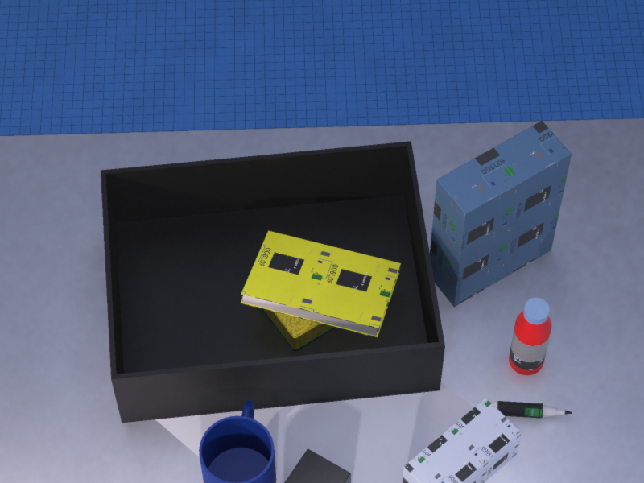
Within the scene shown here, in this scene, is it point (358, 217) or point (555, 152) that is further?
point (358, 217)

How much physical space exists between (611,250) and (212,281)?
0.53 m

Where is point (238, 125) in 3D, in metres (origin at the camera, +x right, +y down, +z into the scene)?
(-0.154, -0.214, 3.162)

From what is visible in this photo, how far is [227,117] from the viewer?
3.17 meters

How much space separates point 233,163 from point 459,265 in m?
0.32

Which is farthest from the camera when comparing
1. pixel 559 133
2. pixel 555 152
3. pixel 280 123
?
pixel 280 123

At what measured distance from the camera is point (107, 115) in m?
3.18

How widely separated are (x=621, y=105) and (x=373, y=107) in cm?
46.1

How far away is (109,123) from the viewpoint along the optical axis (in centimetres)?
316.7

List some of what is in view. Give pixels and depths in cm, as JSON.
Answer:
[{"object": "book", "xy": [321, 283], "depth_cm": 214.9}, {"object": "bottle", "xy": [530, 337], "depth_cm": 207.9}]

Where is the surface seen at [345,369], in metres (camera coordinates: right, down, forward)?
(0.029, 0.155, 2.071)

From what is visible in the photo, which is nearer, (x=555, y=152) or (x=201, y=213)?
(x=555, y=152)

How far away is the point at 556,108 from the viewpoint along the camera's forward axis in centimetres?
317.9

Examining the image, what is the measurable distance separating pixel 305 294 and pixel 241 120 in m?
1.08

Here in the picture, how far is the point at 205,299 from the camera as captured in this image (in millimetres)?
2217

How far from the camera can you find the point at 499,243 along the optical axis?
7.025 ft

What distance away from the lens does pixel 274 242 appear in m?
2.19

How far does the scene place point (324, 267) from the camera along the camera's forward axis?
2170 mm
